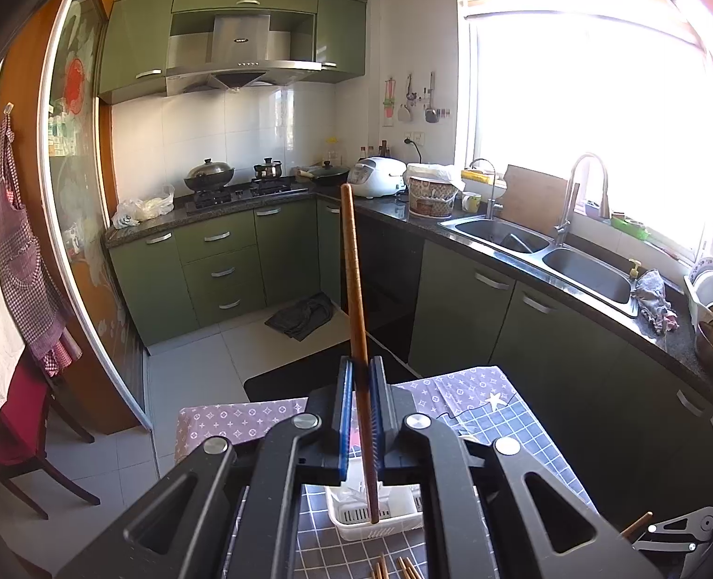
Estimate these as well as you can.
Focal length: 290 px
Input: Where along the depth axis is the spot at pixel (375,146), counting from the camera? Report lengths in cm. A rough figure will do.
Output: 182 cm
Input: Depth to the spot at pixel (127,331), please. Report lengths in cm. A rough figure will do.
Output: 121 cm
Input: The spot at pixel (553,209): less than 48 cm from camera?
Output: No
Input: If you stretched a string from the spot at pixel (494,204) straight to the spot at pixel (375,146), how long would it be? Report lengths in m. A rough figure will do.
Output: 0.99 m
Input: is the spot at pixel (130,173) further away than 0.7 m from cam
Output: Yes
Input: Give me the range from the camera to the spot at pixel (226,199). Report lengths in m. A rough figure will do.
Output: 1.53 m
